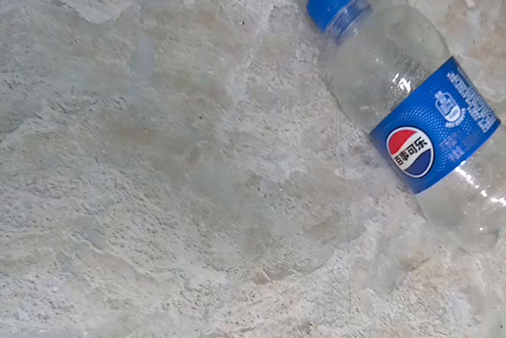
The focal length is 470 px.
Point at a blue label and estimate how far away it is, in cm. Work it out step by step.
Pixel: (443, 122)
Opposite edges: (409, 95), (462, 160)
Span in the image = √((462 - 409)² + (160 - 95)²) = 84 px
Actual span ≈ 4.0 cm
Distance from the camera = focal length × actual span / span in the image = 470 × 4.0 / 84 = 22.4 cm
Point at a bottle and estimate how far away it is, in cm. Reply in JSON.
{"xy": [401, 87], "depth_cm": 23.0}
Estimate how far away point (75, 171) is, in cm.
22.0
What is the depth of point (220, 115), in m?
0.249
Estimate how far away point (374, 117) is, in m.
0.243
